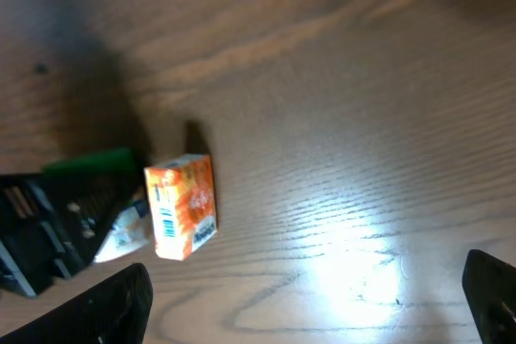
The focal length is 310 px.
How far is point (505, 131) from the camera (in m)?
0.209
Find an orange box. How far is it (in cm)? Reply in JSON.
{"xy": [180, 178], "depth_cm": 22.9}
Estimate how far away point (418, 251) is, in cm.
24.8
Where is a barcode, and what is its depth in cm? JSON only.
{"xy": [164, 211], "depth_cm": 23.1}
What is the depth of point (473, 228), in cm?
23.2
